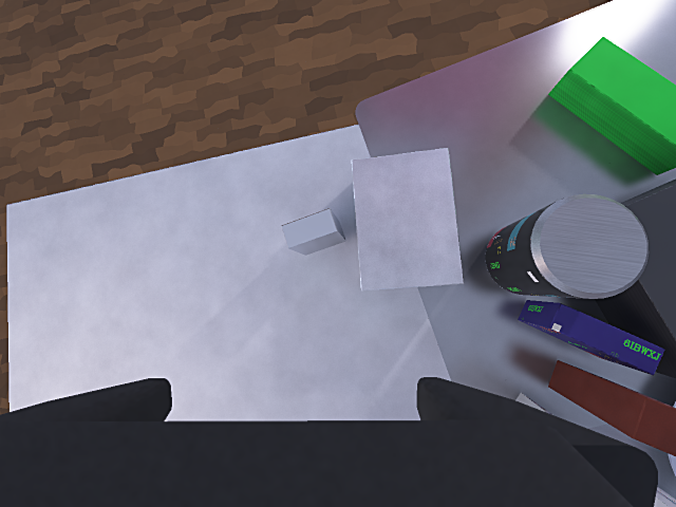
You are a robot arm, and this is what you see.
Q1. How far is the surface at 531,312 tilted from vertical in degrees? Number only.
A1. 0

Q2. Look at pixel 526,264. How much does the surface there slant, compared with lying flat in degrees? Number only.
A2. 90

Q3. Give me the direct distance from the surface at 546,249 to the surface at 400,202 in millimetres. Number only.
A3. 123

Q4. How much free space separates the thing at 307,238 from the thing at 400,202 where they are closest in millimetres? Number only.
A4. 17

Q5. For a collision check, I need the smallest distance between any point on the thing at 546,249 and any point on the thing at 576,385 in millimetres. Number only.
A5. 67

